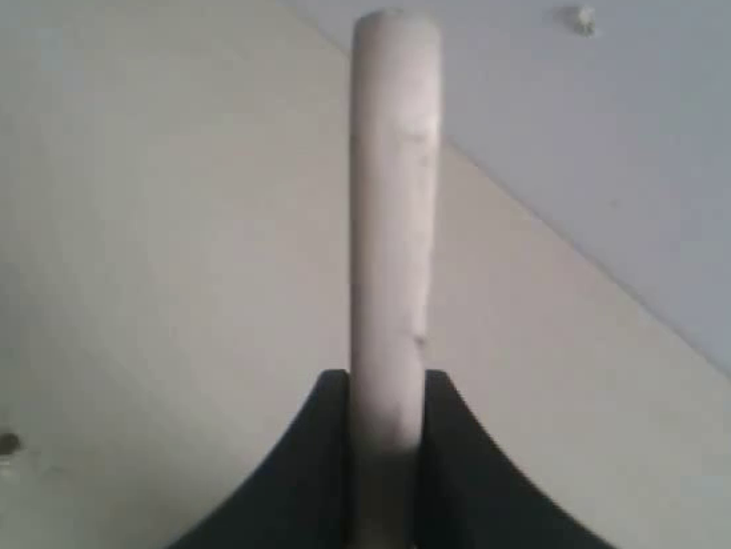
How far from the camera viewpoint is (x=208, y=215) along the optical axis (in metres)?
0.340

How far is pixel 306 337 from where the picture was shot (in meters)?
0.308

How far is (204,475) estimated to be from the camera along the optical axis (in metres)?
0.246

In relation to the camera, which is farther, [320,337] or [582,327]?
[582,327]

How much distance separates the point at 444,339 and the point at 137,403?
155 millimetres

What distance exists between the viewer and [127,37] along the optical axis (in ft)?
1.384

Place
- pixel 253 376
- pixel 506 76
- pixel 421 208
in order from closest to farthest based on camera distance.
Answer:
pixel 421 208 → pixel 253 376 → pixel 506 76

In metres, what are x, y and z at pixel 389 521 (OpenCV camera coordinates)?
(0.003, 0.035, 0.096)

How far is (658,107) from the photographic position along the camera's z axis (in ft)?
1.256

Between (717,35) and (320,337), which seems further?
(717,35)

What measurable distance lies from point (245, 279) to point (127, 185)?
3.10 inches

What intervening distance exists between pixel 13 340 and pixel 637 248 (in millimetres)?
353

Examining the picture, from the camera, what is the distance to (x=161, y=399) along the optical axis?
26.0cm

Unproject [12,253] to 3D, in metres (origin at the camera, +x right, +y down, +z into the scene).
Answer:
(-0.147, -0.009, 0.279)

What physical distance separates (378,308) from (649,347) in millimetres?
367

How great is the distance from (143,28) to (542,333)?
325 millimetres

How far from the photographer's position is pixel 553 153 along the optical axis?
0.438 m

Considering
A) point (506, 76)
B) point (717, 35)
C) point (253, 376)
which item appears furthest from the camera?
point (506, 76)

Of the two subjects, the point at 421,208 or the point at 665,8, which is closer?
the point at 421,208

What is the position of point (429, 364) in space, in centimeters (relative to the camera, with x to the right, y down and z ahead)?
(3.2, 4.4, 32.6)

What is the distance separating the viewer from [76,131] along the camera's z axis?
34.5cm

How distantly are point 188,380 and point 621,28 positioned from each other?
312 millimetres

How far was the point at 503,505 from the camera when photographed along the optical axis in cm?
7.7
